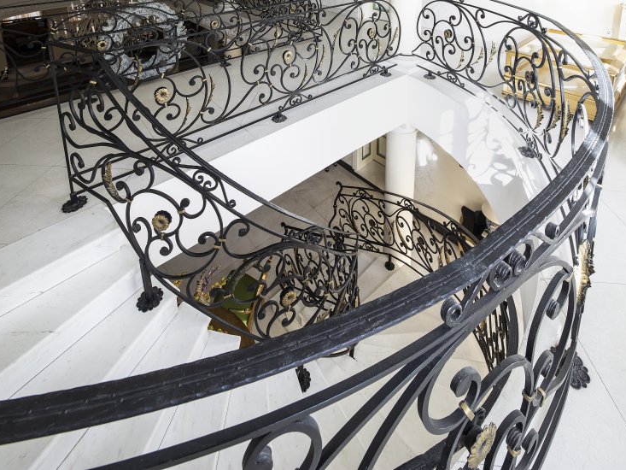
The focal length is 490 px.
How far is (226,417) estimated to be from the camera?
2.79 meters

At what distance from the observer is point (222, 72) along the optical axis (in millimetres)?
5907

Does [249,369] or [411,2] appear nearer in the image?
[249,369]

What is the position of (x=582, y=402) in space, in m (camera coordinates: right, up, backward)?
(1.17, -0.73, -2.12)

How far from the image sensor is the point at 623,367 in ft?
7.59

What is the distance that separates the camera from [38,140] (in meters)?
4.27

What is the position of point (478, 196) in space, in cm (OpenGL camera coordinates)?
(380, 87, -1120)

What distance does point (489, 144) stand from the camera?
524 centimetres

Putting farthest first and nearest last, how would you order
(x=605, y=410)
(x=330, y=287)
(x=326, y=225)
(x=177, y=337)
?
(x=326, y=225)
(x=330, y=287)
(x=177, y=337)
(x=605, y=410)

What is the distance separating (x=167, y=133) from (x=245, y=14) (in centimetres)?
596

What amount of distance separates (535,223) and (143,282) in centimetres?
247

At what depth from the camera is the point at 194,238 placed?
4162 millimetres

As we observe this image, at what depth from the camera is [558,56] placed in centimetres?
362

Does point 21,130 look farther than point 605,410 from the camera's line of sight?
Yes

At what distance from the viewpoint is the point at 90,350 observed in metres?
2.68

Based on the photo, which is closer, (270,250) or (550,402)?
(550,402)

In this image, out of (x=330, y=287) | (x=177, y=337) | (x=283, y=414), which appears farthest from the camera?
(x=330, y=287)

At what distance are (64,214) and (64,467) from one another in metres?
1.72

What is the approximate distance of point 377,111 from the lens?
579cm

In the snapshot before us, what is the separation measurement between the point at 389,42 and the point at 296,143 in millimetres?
2121

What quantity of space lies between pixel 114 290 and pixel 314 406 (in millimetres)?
2367

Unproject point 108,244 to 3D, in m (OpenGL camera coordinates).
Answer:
(-1.33, -0.06, -3.15)

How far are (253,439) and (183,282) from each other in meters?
7.85
